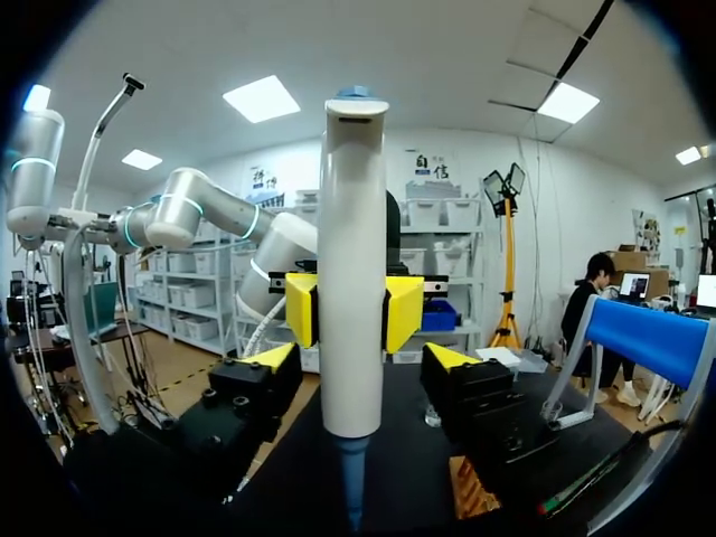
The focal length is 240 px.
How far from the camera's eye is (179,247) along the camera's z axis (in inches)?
17.27

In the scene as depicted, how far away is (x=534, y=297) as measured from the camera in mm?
2104

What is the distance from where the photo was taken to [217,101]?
1.604 meters

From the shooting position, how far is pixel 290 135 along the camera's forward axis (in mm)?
2554

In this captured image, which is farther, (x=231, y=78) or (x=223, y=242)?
(x=223, y=242)

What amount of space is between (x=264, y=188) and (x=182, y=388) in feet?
7.948

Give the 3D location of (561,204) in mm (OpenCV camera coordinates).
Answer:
(2427, -697, 2069)

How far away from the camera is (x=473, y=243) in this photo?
210.2cm

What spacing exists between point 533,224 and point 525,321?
109.2cm

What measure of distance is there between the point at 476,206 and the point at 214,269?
104.23 inches

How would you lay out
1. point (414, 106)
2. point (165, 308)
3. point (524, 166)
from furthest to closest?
point (165, 308) > point (524, 166) > point (414, 106)

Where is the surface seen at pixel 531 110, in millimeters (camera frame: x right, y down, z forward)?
(1759, -1570, 1595)

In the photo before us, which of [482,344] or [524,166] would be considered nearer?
[482,344]

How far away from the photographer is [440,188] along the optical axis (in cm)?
232.9

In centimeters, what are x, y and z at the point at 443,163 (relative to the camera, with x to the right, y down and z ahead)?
(88.5, -106.5, 232.9)

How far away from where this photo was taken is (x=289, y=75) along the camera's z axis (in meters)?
1.476

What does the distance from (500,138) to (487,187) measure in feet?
3.249

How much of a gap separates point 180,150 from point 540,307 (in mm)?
5084

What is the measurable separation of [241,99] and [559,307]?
407.2 centimetres

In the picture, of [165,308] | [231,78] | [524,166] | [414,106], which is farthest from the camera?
[165,308]

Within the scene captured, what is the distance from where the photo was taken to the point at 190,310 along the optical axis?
7.383 feet

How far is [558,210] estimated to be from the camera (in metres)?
2.075

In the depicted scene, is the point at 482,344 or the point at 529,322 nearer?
the point at 482,344
